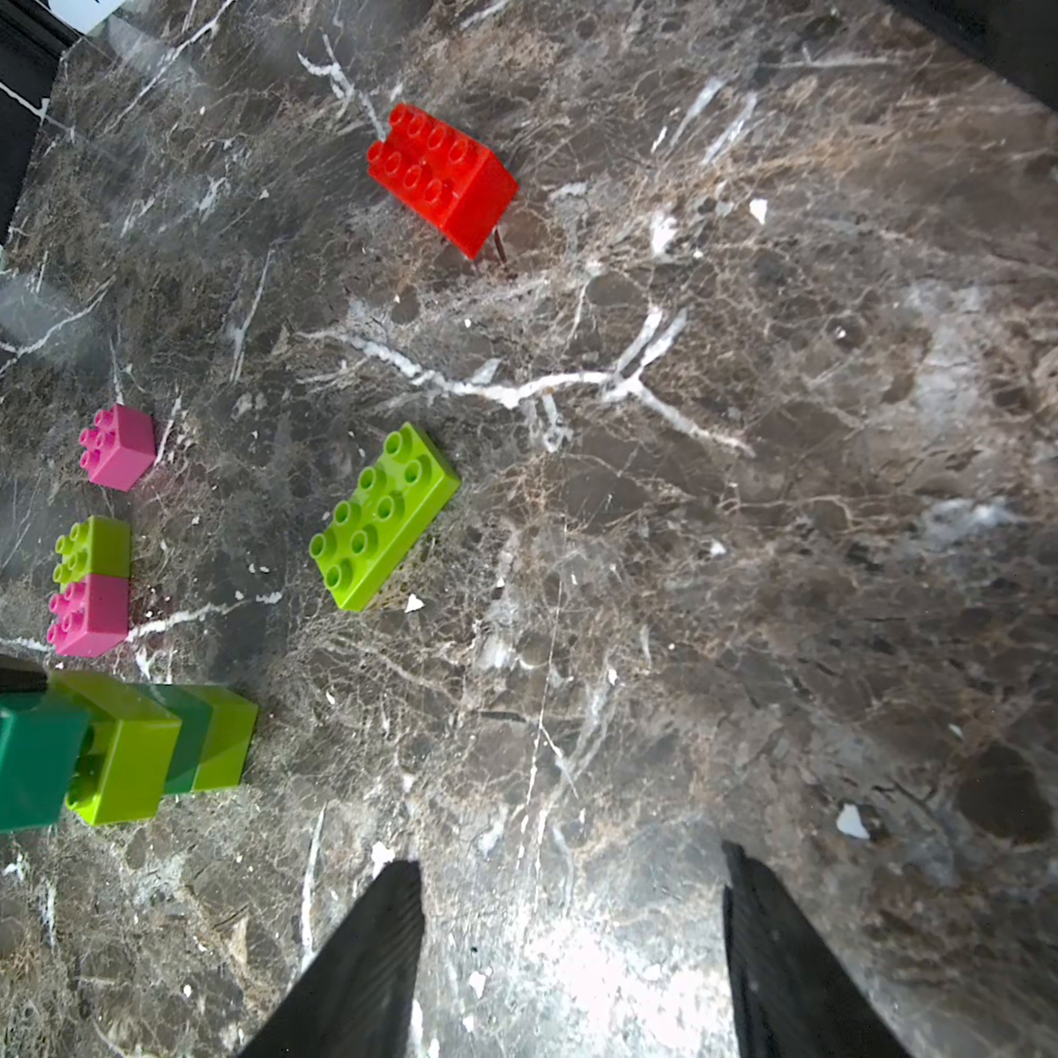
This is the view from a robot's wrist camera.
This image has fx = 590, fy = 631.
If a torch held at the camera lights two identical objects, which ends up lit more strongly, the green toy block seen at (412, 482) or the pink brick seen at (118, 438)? the green toy block
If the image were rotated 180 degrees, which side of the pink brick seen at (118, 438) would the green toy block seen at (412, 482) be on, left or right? left
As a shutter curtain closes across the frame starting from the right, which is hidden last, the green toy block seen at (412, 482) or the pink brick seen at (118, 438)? the pink brick
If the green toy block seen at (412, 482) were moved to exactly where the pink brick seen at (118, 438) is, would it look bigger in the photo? no
